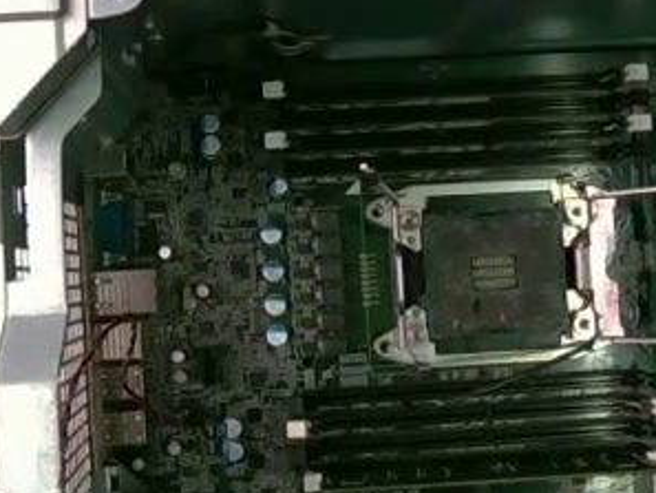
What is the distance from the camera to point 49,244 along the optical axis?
221 millimetres

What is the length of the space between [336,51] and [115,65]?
13.0cm

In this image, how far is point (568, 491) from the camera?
37.0 centimetres

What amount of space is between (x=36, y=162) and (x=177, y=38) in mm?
104

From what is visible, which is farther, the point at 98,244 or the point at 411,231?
the point at 411,231

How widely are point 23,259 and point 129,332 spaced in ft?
0.354

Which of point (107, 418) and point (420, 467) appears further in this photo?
point (420, 467)

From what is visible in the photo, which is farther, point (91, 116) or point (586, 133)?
point (586, 133)

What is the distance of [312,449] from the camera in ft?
1.167

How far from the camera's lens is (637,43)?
37.2 cm

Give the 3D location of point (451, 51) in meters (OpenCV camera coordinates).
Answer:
(0.051, -0.081, 0.369)

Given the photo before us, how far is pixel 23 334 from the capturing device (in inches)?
8.48

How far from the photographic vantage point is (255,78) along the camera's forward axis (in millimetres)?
358

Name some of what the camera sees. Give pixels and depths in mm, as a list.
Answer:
- socket (493,273): 368 mm

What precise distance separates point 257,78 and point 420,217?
0.088m

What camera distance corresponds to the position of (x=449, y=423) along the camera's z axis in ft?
1.197

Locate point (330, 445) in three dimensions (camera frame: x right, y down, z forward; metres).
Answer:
(0.001, 0.081, 0.358)

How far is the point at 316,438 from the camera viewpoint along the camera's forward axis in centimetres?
35.7
